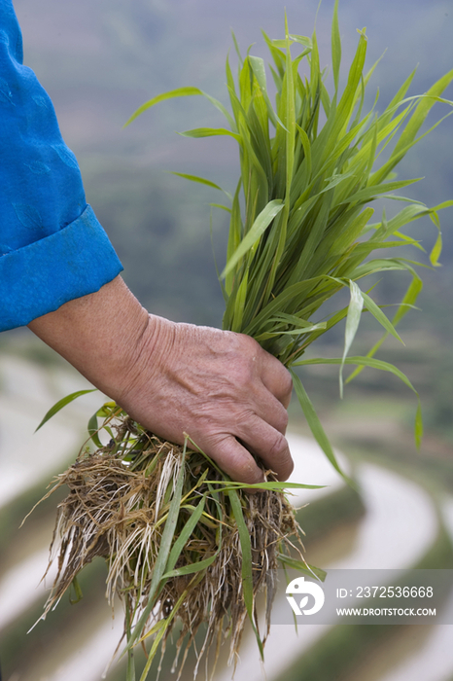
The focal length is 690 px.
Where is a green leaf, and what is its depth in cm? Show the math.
Position in the image: (161, 553)
Edge pixels: (128, 648), (185, 442)
Size in pixels = √((185 - 128)² + (648 - 442)²) = 214 px
Real size ≈ 12.7 cm
Distance from the camera = focal length · real size / size in pixels = 690 · 12.7 / 214 = 40.9 cm
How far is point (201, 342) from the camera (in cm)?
45.3
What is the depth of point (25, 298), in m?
0.384
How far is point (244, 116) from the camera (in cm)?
44.7
